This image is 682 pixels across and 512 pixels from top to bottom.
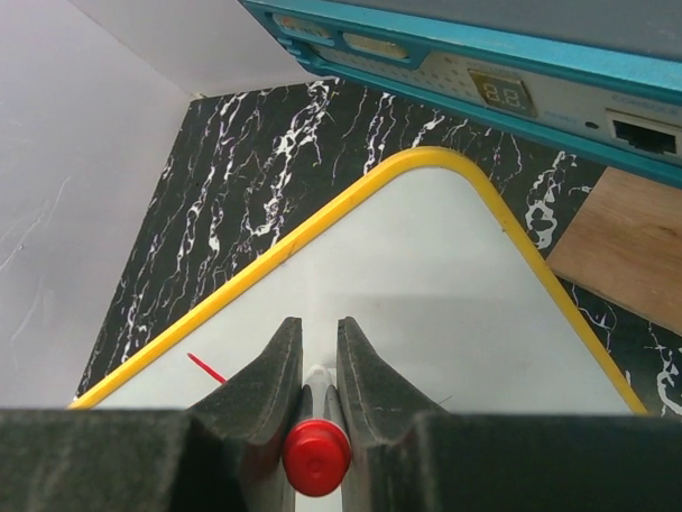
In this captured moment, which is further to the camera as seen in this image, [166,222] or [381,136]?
[166,222]

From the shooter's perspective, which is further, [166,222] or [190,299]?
[166,222]

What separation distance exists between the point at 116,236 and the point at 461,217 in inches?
26.60

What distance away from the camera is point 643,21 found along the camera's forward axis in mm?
87

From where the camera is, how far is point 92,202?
702mm

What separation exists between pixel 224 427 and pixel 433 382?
152 mm

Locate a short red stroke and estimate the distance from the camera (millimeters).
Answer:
(206,368), 207 millimeters

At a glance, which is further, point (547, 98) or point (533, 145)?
point (533, 145)

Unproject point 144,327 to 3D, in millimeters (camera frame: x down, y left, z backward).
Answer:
(95, 263, -638)

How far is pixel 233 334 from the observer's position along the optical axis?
0.20 m

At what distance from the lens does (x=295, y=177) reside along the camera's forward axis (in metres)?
0.58

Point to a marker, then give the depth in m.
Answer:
(316, 453), 0.081 m

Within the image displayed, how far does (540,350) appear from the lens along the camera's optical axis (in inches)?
8.35

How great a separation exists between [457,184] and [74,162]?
660 mm

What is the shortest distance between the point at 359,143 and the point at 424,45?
17.02 inches

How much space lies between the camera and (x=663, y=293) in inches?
13.03

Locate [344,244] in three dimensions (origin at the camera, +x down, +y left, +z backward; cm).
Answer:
(-0.4, -0.1, -18.5)

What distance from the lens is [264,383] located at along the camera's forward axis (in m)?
0.09

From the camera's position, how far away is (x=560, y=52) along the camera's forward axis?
9.4 centimetres
